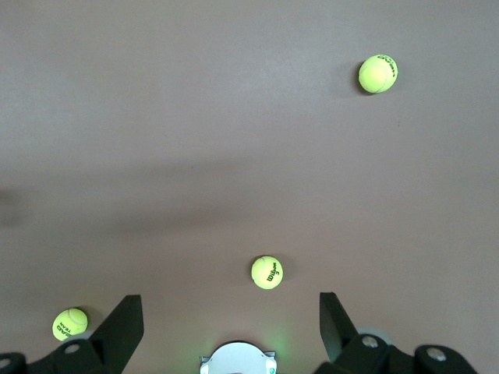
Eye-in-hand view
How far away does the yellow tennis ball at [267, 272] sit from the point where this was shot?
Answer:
About 63.3 centimeters
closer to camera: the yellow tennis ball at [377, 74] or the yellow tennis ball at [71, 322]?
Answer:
The yellow tennis ball at [377, 74]
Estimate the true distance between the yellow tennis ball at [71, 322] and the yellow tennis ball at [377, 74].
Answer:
About 81.7 centimeters
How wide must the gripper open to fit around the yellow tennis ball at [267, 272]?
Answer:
About 6.7 centimeters
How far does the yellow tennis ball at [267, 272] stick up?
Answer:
About 5.6 centimeters
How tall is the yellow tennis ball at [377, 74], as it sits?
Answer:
About 4.9 centimeters
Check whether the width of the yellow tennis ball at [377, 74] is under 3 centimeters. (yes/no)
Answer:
No
